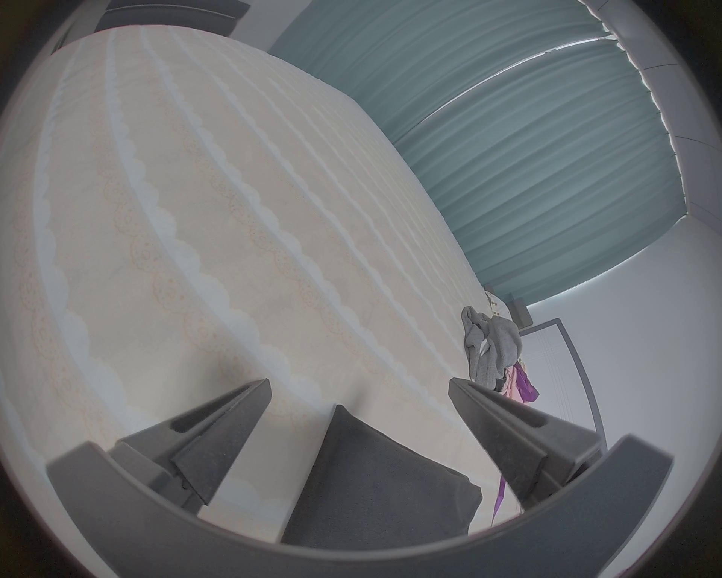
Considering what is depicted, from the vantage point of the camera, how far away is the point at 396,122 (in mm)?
1099

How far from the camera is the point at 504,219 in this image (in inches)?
45.55

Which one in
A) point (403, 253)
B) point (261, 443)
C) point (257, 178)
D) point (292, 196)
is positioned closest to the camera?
point (261, 443)

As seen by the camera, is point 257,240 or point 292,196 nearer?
point 257,240

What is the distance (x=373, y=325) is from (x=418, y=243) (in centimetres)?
29.2

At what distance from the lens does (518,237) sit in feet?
3.847

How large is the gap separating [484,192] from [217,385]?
5.199 feet

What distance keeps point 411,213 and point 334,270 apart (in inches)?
15.63

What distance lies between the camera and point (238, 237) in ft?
0.410

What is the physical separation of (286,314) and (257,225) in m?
0.074

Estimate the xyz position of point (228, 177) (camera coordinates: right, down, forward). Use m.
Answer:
(-0.112, -0.096, 0.132)

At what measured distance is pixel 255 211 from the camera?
5.61 inches

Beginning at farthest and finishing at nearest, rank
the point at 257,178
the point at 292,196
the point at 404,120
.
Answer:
1. the point at 404,120
2. the point at 292,196
3. the point at 257,178

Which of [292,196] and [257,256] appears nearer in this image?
[257,256]

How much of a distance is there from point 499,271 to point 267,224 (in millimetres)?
1724

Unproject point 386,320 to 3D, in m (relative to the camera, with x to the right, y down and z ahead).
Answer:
(0.030, 0.034, 0.217)

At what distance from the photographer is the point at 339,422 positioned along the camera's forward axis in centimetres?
12.2

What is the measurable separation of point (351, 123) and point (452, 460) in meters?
0.844

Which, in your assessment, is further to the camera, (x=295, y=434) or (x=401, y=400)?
(x=401, y=400)

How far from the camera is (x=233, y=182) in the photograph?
5.28 inches

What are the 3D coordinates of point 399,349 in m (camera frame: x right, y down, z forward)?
(0.045, 0.067, 0.215)

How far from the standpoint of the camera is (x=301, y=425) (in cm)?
10.7

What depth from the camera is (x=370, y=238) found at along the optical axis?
0.263 metres
